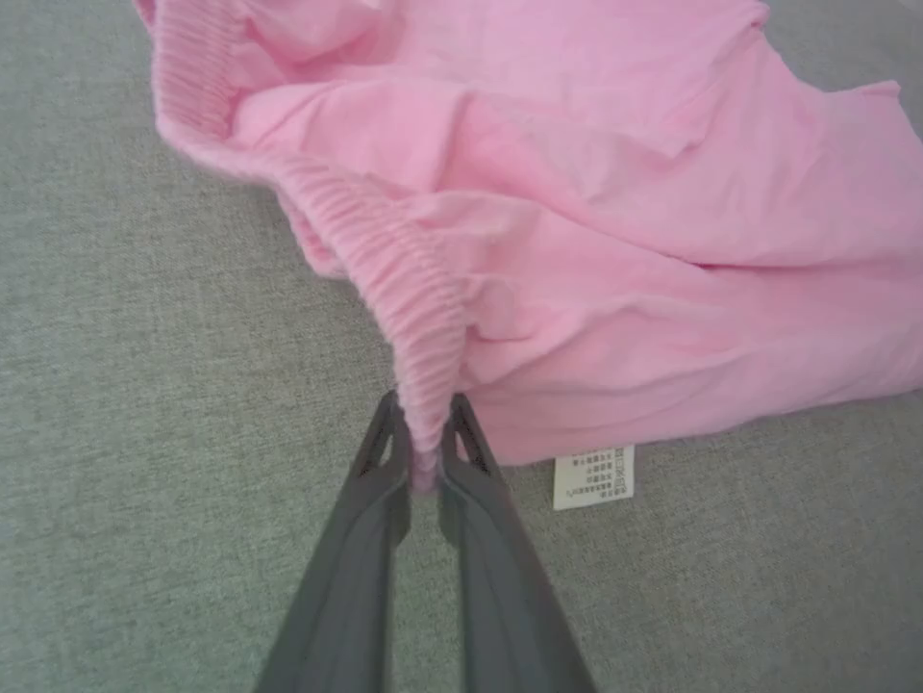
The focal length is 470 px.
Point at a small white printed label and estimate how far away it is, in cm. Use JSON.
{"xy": [593, 476], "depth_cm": 14.2}
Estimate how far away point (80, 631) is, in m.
0.105
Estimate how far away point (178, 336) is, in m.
0.131
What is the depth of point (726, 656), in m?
0.136
